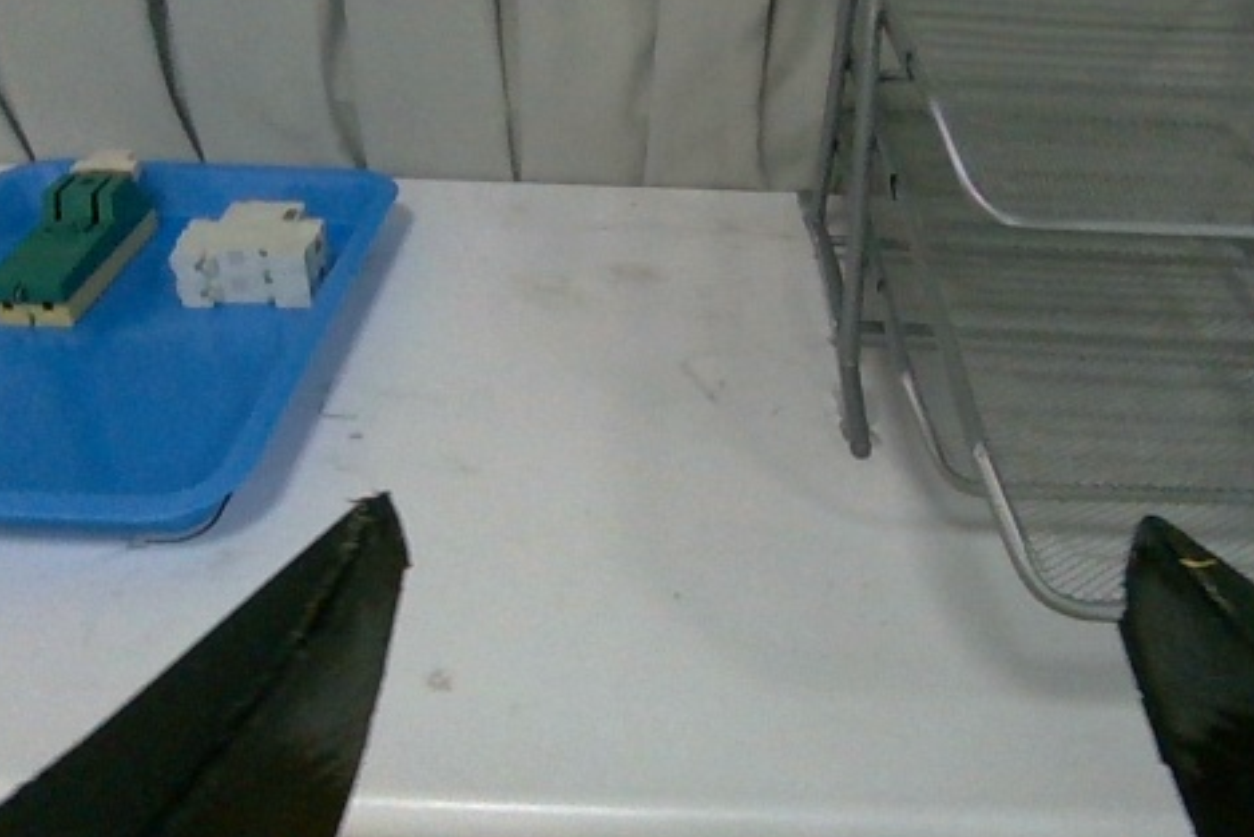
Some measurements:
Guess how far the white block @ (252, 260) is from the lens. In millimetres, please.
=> Looks like 593 mm.
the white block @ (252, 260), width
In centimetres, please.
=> Around 8.4 cm, I'd say.
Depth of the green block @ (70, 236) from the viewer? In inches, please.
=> It's about 24.0 in away.
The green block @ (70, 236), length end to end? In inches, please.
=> It's about 4.7 in long.
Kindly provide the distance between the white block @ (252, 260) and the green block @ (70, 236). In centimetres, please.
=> They're about 11.4 cm apart.
